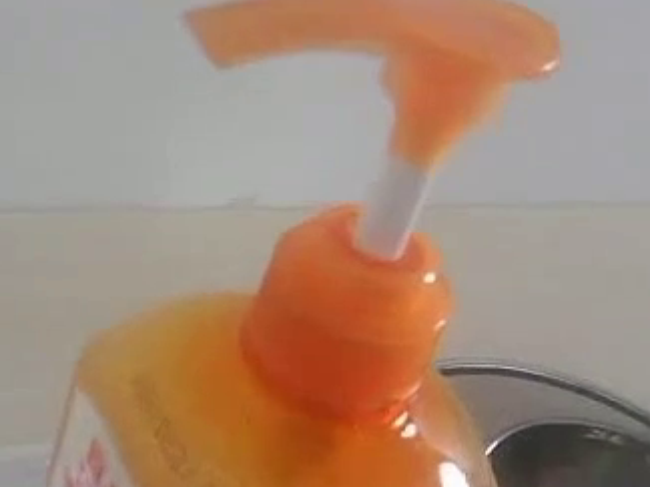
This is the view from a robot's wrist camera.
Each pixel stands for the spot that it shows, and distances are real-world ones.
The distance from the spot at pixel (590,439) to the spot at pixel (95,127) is 12.2 inches.
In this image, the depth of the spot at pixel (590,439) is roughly 17.0 inches.
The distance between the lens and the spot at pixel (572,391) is 17.9 inches.
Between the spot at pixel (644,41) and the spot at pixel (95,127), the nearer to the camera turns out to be the spot at pixel (95,127).
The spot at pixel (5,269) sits 21.1 inches from the camera.
